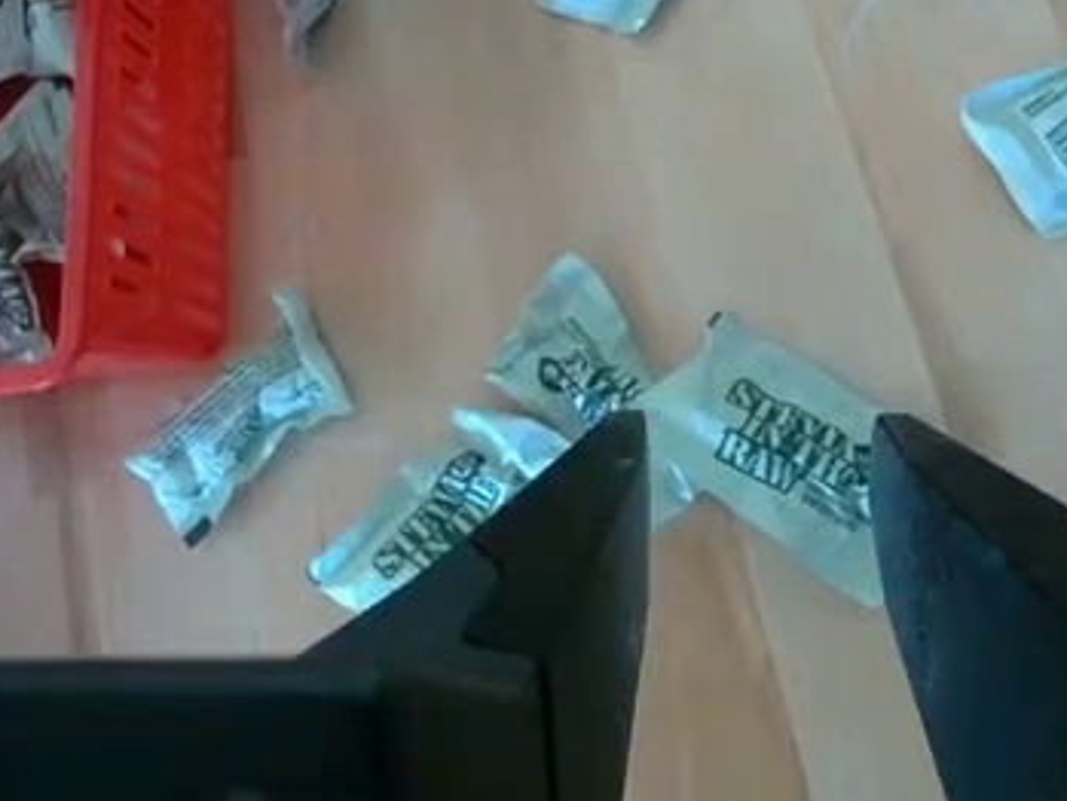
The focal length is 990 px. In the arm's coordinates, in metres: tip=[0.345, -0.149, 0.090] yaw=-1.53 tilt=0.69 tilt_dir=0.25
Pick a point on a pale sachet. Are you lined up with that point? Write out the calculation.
Pale sachet: at (762, 426)
Spot straight below the gripper: (801, 517)
Gap right in the picture: about -0.006 m
Gap up in the picture: about 0.016 m
Picture right, in the arm's axes = (cos(yaw), sin(yaw)) = (cos(-1.53), sin(-1.53)) = (0.041, -0.999)
Picture up, in the arm's axes = (-sin(yaw), cos(yaw)) = (0.999, 0.041)
Move = gap right * picture right + gap up * picture up = -0.006 * (0.041, -0.999) + 0.016 * (0.999, 0.041) = (0.016, 0.007) m
Target = tip + move = (0.345, -0.149) + (0.016, 0.007) = (0.361, -0.142) m
Distance to move = sqrt(0.016^2 + 0.007^2) = 0.017 m
Lined up (within 0.02 m)? 0.017 < 0.02, so yes
